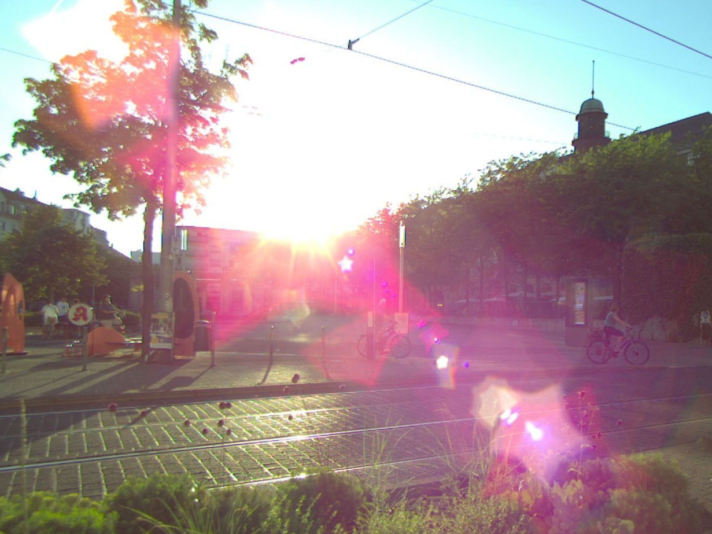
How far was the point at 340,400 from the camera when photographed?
8764 millimetres

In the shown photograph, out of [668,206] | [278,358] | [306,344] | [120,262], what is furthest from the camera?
[120,262]

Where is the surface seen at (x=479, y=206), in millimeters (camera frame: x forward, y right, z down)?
(38769, 8545, -3956)

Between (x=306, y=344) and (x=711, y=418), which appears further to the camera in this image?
(x=306, y=344)

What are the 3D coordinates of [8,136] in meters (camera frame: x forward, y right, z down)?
(15.75, -8.91, -3.20)

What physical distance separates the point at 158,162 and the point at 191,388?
8119mm

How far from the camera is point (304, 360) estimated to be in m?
14.9

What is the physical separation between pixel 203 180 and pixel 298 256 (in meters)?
59.2

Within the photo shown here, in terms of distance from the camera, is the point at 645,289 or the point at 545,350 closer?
the point at 545,350

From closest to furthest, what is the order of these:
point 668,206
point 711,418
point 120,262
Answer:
point 711,418 → point 668,206 → point 120,262

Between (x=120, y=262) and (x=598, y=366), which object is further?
(x=120, y=262)

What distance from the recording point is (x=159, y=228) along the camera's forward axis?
14.5 meters

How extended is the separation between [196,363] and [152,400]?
16.6ft

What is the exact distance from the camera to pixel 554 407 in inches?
327

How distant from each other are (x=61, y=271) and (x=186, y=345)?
59.8 ft

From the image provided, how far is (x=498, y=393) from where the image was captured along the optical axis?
955cm

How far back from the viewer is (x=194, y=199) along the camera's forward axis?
51.3ft

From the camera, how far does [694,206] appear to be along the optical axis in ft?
126

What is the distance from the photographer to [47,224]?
30066mm

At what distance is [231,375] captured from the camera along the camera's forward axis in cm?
1215

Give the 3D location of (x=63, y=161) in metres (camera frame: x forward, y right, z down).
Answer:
(16.01, -7.70, -2.65)

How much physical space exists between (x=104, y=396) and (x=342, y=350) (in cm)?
1072

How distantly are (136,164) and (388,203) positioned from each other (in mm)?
40137
